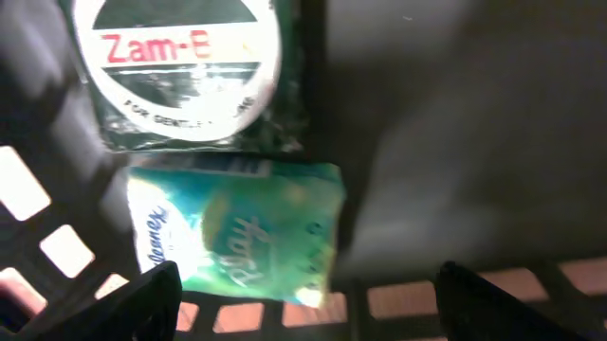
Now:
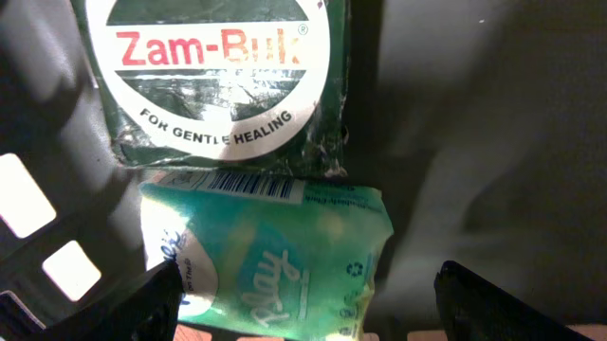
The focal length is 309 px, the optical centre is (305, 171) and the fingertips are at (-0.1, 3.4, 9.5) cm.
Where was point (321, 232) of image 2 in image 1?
[284, 199]
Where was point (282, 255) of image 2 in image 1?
[251, 220]
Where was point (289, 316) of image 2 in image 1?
[262, 276]
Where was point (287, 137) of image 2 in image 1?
[251, 119]
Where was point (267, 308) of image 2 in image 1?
[243, 269]
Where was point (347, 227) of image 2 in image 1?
[307, 194]
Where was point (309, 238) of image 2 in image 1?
[275, 205]
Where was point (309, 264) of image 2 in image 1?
[276, 227]
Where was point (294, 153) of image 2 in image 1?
[258, 133]
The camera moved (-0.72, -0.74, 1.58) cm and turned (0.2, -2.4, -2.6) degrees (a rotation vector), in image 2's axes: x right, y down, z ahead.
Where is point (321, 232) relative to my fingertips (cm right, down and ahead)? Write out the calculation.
In image 1: (284, 199)
Lens distortion: small
Corrected for the turn = (284, 199) rotated by (-0.2, 2.4, 2.6) degrees = (296, 199)
Parallax in y = 199 − 232 = -33 px
Pixels from centre = 199 − 171 = 28 px
Depth = (focal length × move down − pixels from centre × move ahead) / parallax = (309 × (-0.74) − 28 × 1.58) / (-33) = (-228.66 − 44.24) / (-33) = -272.9 / (-33) = 8.3 cm
Right of the camera = (x − centre x) × depth / focal length = (321 − 305) × 8.3 / 309 = 0.4 cm
Down from the camera = (y − centre y) × depth / focal length = (232 − 171) × 8.3 / 309 = 1.6 cm
Offset = (right, down, depth) − fingertips = (0.4, 1.6, 8.3) − (-0.1, 3.4, 9.5) = (0.5, -1.8, -1.2) cm
If I closed now, would that point be between the fingertips? no
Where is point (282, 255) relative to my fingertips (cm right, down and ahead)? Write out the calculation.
In image 1: (251, 220)
Lens distortion: small
Corrected for the turn = (251, 220) rotated by (-0.2, 2.4, 2.6) degrees = (262, 219)
Parallax in y = 219 − 255 = -36 px
Pixels from centre = 219 − 171 = 48 px
Depth = (focal length × move down − pixels from centre × move ahead) / parallax = (309 × (-0.74) − 48 × 1.58) / (-36) = (-228.66 − 75.84) / (-36) = -304.5 / (-36) = 8.5 cm
Right of the camera = (x − centre x) × depth / focal length = (282 − 305) × 8.5 / 309 = -0.6 cm
Down from the camera = (y − centre y) × depth / focal length = (255 − 171) × 8.5 / 309 = 2.3 cm
Offset = (right, down, depth) − fingertips = (-0.6, 2.3, 8.5) − (-0.1, 3.4, 9.5) = (-0.5, -1.1, -1.0) cm
If I closed now, would that point be between the fingertips? maybe
